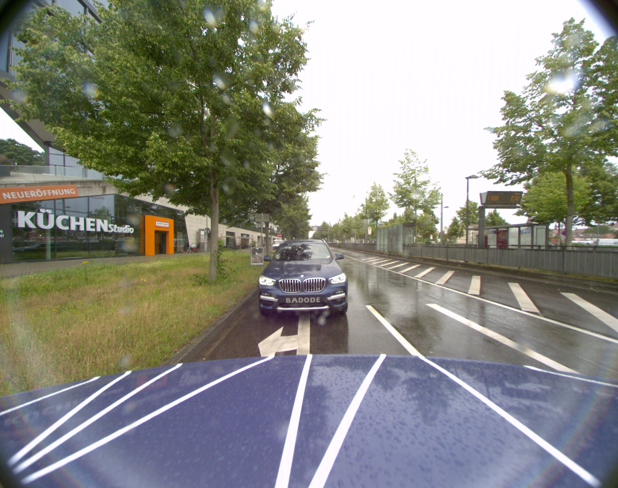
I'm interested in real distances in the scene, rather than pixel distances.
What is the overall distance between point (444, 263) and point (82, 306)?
50.0ft

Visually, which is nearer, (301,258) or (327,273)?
(327,273)

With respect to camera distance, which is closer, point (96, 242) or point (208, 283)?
point (208, 283)

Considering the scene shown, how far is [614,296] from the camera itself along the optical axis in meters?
5.68

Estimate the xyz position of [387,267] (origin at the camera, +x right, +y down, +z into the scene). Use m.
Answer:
(4.99, 1.33, 13.93)

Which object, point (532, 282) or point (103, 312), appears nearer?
point (103, 312)

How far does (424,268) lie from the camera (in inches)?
527

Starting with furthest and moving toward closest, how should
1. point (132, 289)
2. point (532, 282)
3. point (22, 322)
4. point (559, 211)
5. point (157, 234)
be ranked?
point (157, 234) → point (559, 211) → point (532, 282) → point (132, 289) → point (22, 322)

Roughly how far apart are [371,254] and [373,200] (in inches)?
277

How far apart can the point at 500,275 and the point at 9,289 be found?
53.7ft

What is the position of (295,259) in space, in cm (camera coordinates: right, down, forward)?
(-49, 44, 738)

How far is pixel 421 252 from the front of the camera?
15.6 metres

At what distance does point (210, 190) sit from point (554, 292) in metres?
10.8

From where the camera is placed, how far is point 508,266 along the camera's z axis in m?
8.82

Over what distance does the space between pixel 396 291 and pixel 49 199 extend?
2088 cm

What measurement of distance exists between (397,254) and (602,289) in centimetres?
1374

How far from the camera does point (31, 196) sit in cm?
1285

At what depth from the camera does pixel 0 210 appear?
1167cm

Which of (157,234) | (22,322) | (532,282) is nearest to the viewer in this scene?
(22,322)

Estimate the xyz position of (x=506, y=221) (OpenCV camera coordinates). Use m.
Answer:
(32.05, -4.10, 35.43)

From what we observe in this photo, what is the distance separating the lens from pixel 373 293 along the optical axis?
278 inches

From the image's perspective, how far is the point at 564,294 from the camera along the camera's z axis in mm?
6245

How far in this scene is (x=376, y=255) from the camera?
2372 cm
